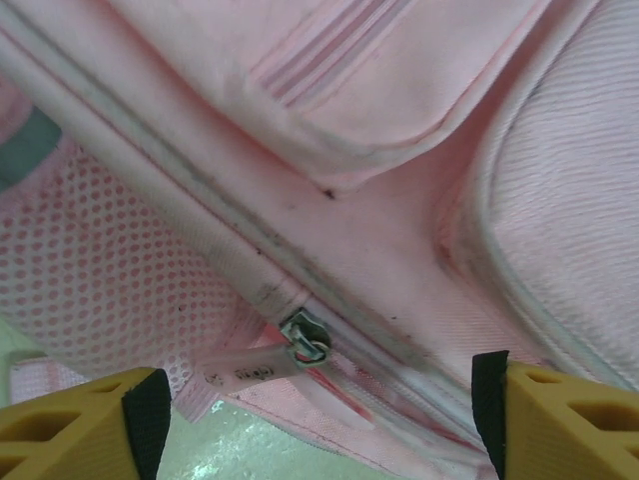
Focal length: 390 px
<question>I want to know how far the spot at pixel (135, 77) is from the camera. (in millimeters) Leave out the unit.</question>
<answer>78</answer>
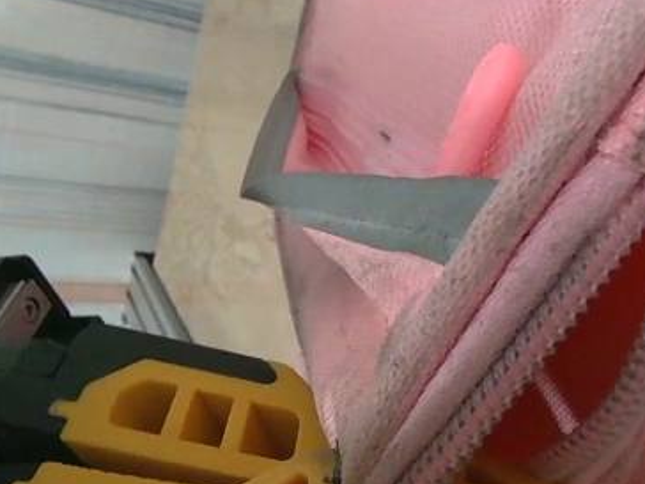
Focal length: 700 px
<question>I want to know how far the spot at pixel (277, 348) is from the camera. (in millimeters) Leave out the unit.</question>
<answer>451</answer>
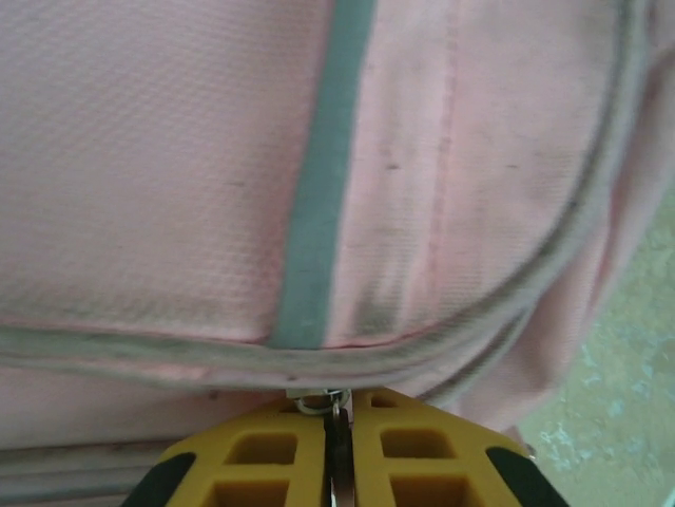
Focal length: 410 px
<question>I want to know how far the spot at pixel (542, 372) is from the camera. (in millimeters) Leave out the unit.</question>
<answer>127</answer>
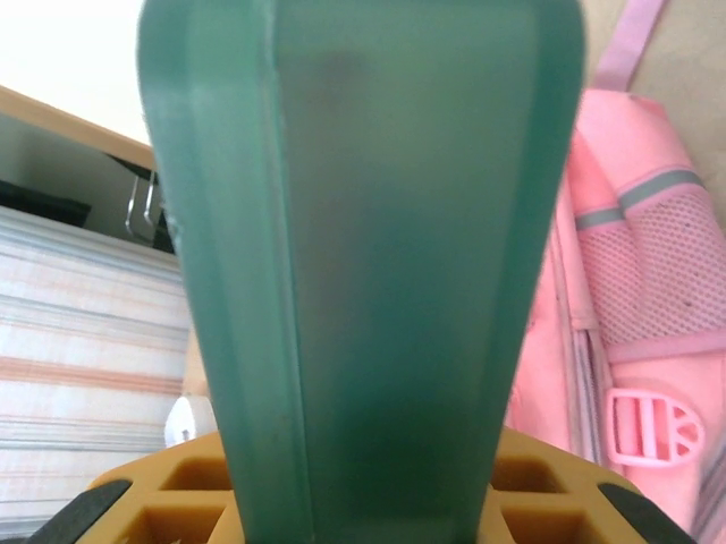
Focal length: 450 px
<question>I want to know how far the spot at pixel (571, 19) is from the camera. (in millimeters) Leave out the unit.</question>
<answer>39</answer>
